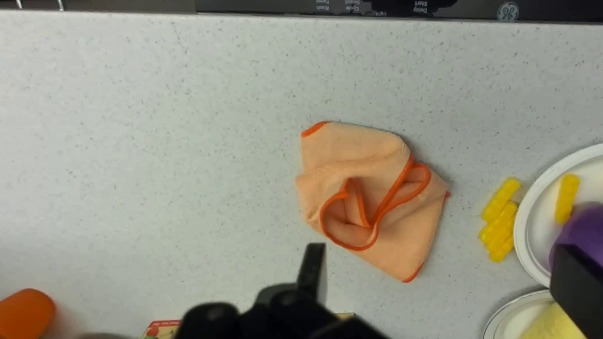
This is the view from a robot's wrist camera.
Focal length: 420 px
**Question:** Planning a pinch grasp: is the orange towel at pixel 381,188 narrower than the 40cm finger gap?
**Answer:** Yes.

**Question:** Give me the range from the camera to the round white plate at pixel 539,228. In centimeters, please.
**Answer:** 44.4

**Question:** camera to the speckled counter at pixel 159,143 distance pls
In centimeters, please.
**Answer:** 44.2

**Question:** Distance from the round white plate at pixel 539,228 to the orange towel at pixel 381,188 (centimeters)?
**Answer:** 17.7

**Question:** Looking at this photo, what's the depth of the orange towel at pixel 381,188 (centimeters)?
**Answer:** 41.4

